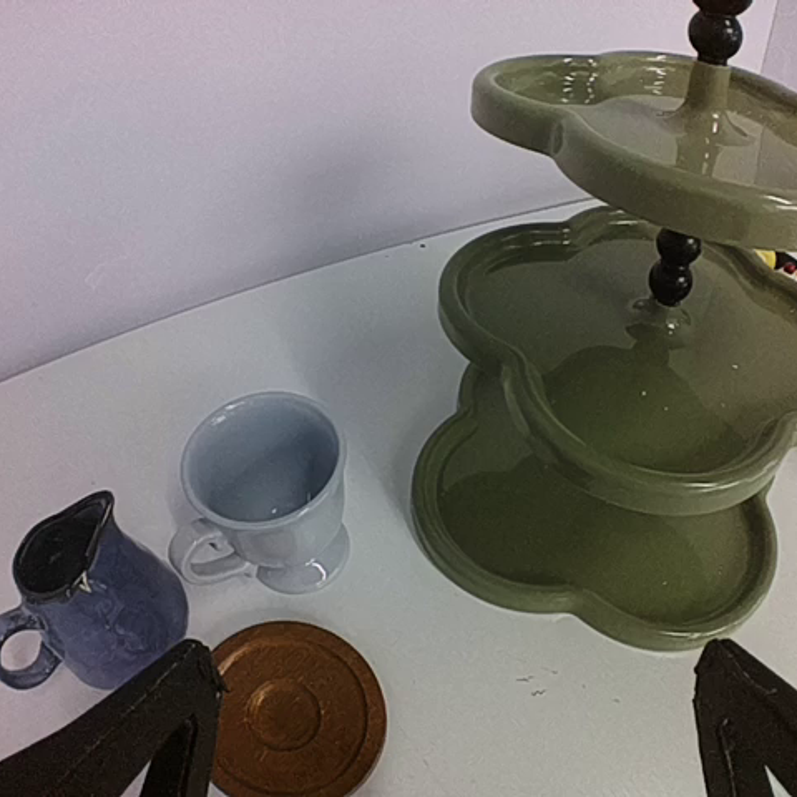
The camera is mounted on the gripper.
[request] If the white cup seen at (264, 457) rolls and bumps the dark-blue cup seen at (105, 605), does the dark-blue cup seen at (105, 605) get pushed left or right as the camera sees it?
[reply] left
[request] If I exchange the positions of the white cup seen at (264, 457) and the dark-blue cup seen at (105, 605), which way does the white cup seen at (264, 457) travel in this photo, right or left?
[reply] left
